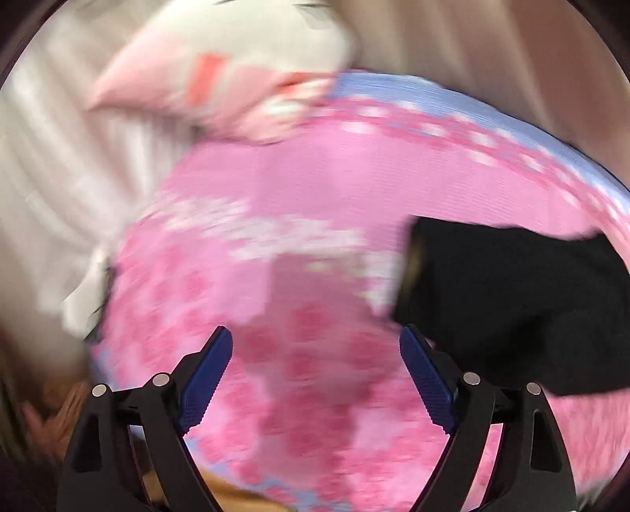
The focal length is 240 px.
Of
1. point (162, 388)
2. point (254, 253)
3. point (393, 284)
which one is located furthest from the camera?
point (254, 253)

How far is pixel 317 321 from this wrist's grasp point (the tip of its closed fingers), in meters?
0.081

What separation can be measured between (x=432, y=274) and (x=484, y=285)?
2.09 inches

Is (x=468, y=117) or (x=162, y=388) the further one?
(x=468, y=117)

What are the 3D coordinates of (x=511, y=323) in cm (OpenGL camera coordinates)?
(17.9, -5.4, -16.7)

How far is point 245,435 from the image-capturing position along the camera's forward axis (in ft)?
0.571

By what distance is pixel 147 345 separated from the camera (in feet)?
0.734

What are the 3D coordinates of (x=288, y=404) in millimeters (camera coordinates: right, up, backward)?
(-24, -120, -184)

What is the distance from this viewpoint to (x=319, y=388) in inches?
7.33

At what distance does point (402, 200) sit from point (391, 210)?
19 millimetres

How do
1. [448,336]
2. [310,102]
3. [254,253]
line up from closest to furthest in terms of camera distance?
[448,336]
[254,253]
[310,102]

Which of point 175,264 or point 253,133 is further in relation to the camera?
point 253,133

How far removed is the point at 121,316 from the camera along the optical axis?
245 mm

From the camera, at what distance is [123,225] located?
300mm

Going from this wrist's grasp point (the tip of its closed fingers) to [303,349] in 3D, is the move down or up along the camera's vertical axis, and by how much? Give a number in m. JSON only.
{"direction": "down", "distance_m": 0.039}

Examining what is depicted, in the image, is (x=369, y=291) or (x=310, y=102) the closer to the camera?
(x=369, y=291)

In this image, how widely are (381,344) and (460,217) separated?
15.6cm

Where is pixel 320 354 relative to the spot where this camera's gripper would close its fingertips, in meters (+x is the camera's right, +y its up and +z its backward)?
(0.003, -0.042, -0.067)

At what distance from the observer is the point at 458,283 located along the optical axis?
0.188 m

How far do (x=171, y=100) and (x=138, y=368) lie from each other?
0.331 meters

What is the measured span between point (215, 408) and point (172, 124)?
1.348ft

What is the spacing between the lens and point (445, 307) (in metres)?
0.181

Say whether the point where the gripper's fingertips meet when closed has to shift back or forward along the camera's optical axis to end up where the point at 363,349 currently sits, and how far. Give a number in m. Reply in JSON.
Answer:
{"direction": "forward", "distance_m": 0.062}

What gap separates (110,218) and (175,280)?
0.603 feet

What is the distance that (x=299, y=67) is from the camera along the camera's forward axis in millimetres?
255

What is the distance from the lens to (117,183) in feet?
0.861

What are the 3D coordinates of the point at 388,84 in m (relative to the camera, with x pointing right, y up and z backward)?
(0.129, 0.329, -0.344)
